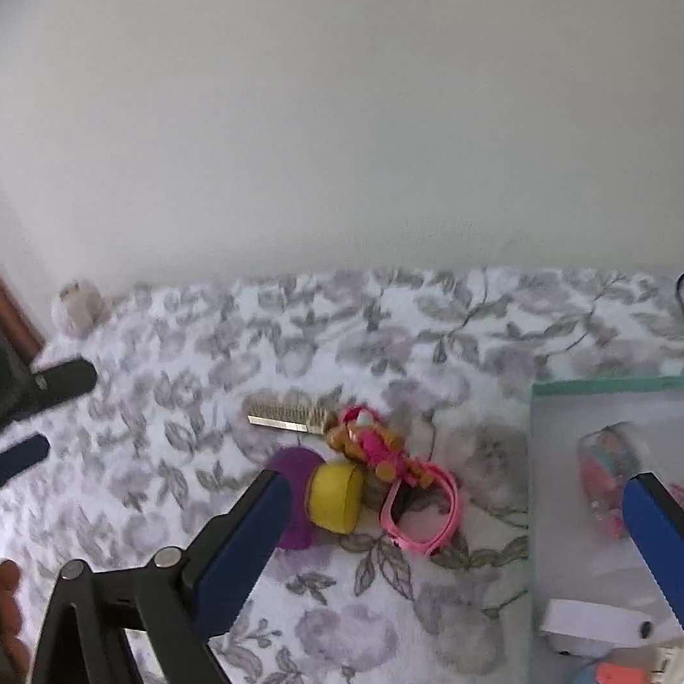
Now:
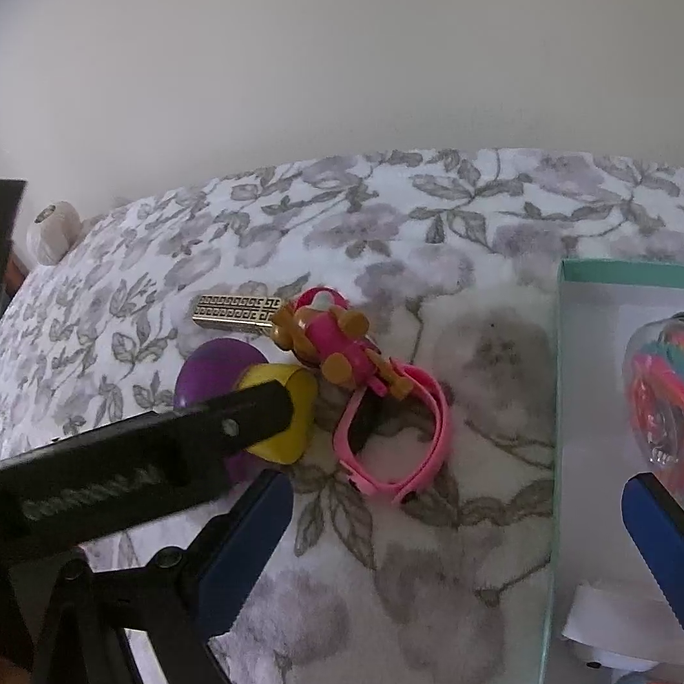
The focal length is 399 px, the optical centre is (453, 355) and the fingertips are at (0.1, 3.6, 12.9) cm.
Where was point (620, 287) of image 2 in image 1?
[577, 397]
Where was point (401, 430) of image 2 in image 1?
[426, 506]
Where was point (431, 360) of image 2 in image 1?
[444, 456]
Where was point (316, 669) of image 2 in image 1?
[373, 673]
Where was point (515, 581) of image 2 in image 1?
[508, 602]
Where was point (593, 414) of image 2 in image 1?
[557, 491]
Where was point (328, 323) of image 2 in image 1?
[374, 438]
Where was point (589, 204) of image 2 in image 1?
[557, 321]
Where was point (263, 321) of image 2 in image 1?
[313, 427]
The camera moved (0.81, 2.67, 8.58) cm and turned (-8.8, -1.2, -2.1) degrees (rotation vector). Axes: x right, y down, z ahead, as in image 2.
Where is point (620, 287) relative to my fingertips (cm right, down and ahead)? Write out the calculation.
In image 1: (577, 397)
Lens distortion: too large to triangulate
Depth by eye ≈ 19.4 cm
Right of the camera ≈ 8.7 cm
Down from the camera ≈ -3.6 cm
Offset = (right, down, depth) − fingertips = (8.7, -3.6, 19.4) − (0.1, 3.6, 12.9) = (8.6, -7.2, 6.5) cm
Would the fingertips close on that exact spot? no
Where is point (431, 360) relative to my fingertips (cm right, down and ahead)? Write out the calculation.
In image 1: (444, 456)
Lens distortion: too large to triangulate
Depth by eye ≈ 20.1 cm
Right of the camera = (x − centre x) × depth ÷ focal length = (431 − 453) × 20.1 ÷ 399 = -1.1 cm
Down from the camera = (y − centre y) × depth ÷ focal length = (360 − 355) × 20.1 ÷ 399 = 0.3 cm
Offset = (right, down, depth) − fingertips = (-1.1, 0.3, 20.1) − (0.1, 3.6, 12.9) = (-1.2, -3.3, 7.2) cm
Would the fingertips close on that exact spot? no
